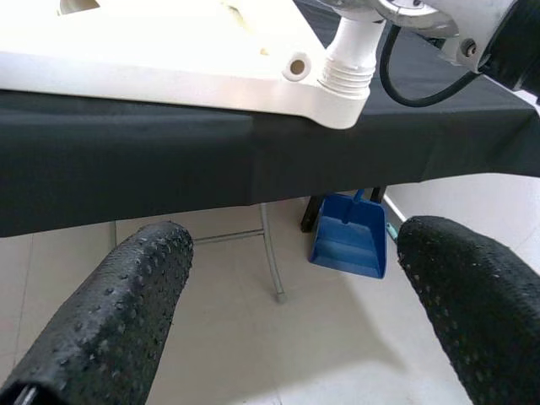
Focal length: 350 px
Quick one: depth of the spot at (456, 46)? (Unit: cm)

19.6 centimetres.

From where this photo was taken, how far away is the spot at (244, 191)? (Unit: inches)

14.6 inches.

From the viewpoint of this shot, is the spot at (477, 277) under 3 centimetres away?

Nope.

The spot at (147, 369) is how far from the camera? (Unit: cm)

6.9 centimetres.

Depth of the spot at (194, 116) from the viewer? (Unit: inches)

12.3 inches.

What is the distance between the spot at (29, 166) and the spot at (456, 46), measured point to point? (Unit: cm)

32.1 centimetres.

